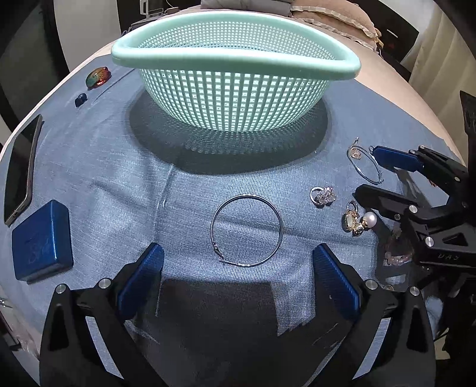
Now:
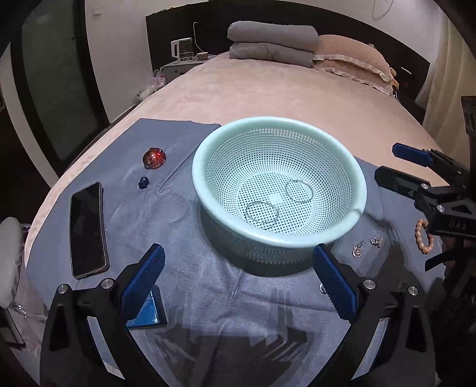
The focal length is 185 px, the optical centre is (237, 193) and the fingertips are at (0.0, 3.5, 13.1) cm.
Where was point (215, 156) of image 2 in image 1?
[156, 38]
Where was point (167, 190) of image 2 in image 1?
[102, 98]
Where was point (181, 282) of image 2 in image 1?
[90, 195]
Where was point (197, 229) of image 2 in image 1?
[123, 123]
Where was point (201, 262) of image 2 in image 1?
[119, 162]
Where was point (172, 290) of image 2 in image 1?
[79, 208]
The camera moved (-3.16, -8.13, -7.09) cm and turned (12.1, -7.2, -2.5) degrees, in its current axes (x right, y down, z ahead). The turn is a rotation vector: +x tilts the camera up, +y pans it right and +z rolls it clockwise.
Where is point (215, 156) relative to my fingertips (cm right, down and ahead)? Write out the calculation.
Same point in image 1: (156, 38)
Lens distortion: too large to triangulate
Depth by eye ≈ 23.8 cm
Right of the camera ≈ -2.9 cm
Down from the camera ≈ -5.0 cm
Offset = (right, down, depth) - fingertips = (-2.9, -5.0, 23.8) - (0.0, 3.5, 13.1) = (-2.9, -8.5, 10.7) cm
Would the fingertips close on that exact spot? no
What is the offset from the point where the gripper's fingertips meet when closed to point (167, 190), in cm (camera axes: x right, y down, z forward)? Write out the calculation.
Same point in image 1: (102, 98)
Lens distortion: too large to triangulate
Depth by eye ≈ 27.1 cm
Right of the camera ≈ -10.8 cm
Down from the camera ≈ -0.5 cm
Offset = (right, down, depth) - fingertips = (-10.8, -0.5, 27.1) - (0.0, 3.5, 13.1) = (-10.8, -4.0, 14.0) cm
Would the fingertips close on that exact spot? no
